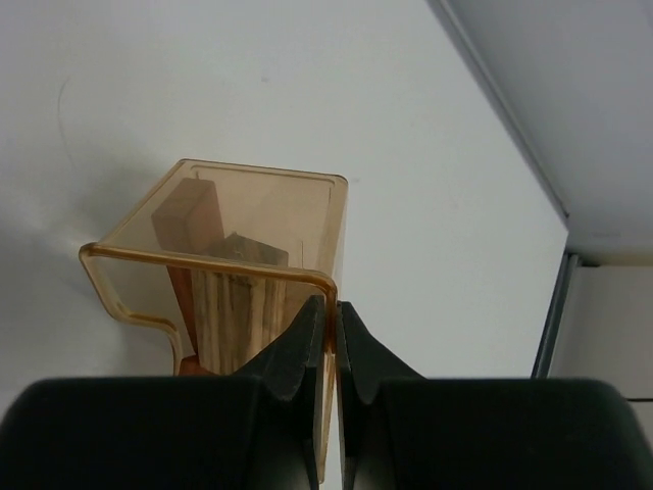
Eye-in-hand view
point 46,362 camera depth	20.3 cm
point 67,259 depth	20.7 cm
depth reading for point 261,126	27.8 cm
